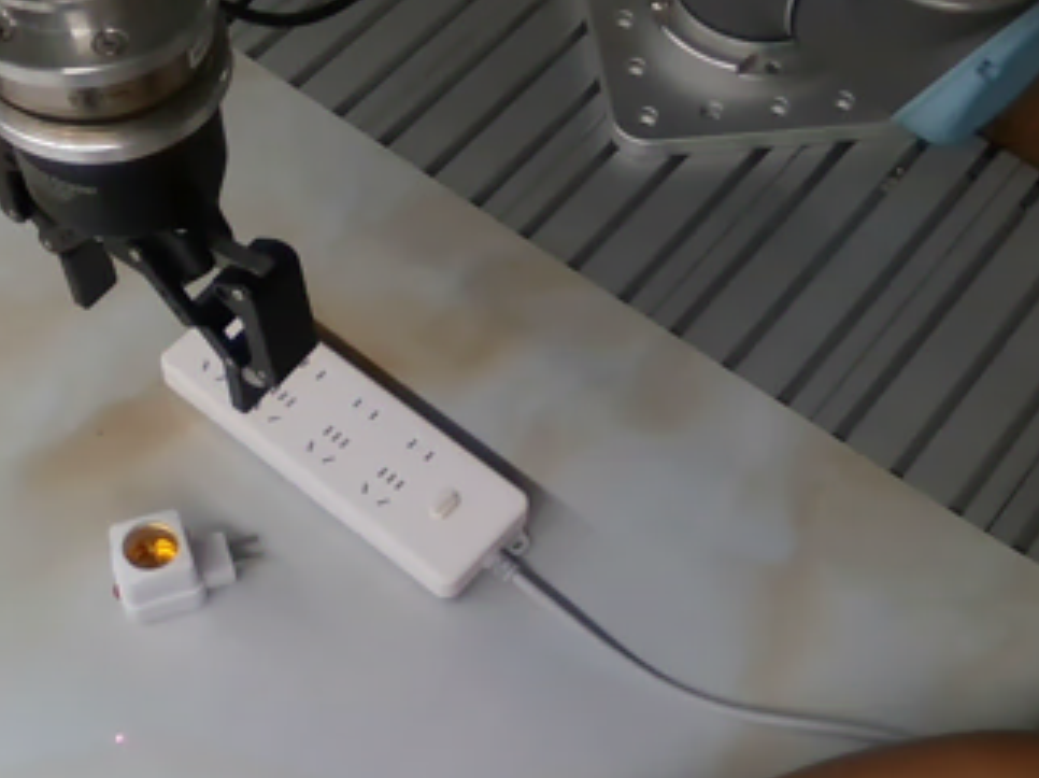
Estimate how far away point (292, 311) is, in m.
0.57
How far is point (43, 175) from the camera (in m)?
0.52
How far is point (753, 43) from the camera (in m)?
0.99
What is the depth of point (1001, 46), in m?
0.84
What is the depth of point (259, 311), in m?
0.55
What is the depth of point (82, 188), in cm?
51.2
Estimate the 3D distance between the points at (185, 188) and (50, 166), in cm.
4.7
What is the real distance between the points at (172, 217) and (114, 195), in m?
0.03
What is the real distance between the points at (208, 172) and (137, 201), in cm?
3.0
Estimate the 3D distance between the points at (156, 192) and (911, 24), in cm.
51.8
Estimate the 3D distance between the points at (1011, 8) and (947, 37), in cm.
3.7
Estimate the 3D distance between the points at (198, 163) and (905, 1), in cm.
49.4
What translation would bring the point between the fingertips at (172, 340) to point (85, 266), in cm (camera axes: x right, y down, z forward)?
-3.6, -3.1, -0.7
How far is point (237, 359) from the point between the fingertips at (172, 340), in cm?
7.2
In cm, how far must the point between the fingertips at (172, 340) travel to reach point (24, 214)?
8.0
